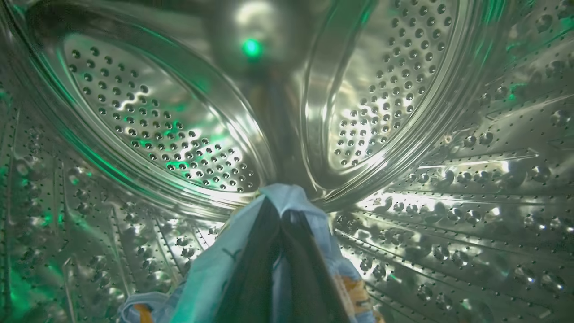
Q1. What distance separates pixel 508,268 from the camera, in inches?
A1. 6.6 inches

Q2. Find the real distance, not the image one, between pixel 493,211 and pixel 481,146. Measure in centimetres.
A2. 6.7 centimetres

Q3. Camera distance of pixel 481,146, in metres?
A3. 0.221 metres

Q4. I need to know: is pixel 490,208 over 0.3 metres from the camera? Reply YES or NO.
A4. NO

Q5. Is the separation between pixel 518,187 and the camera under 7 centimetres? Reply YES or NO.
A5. NO

